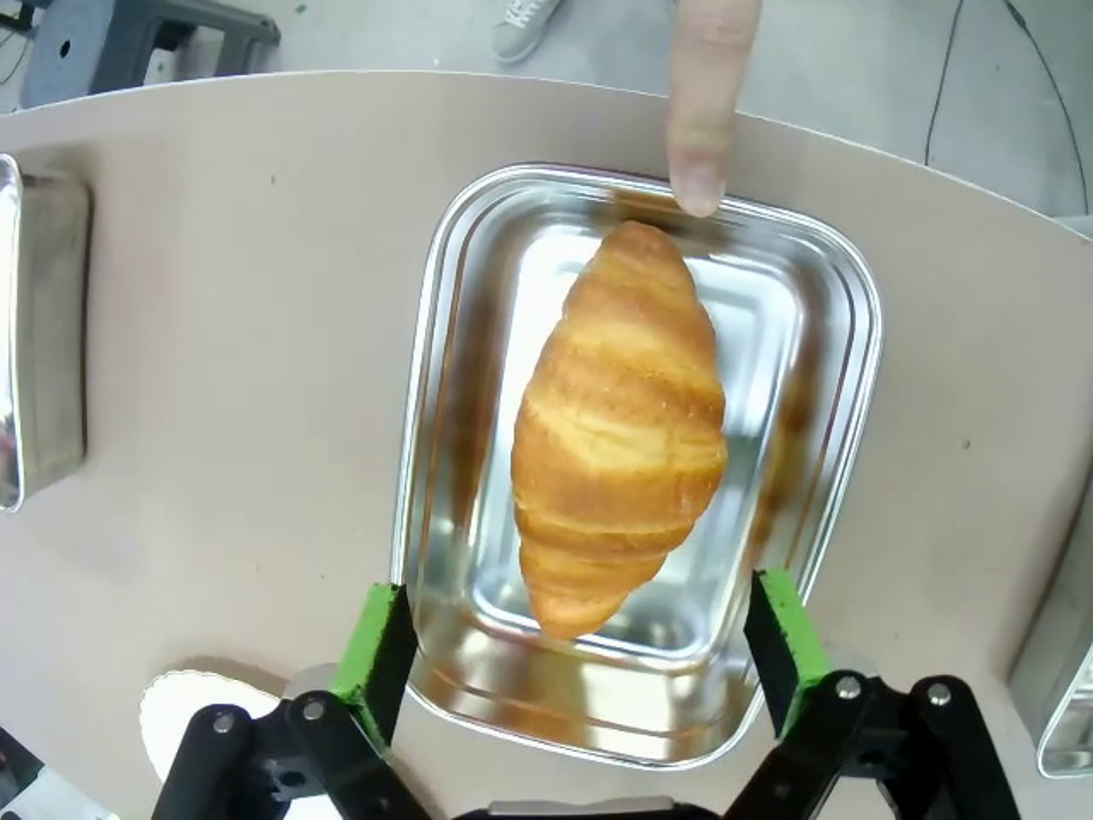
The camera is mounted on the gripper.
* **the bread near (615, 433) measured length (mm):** 125
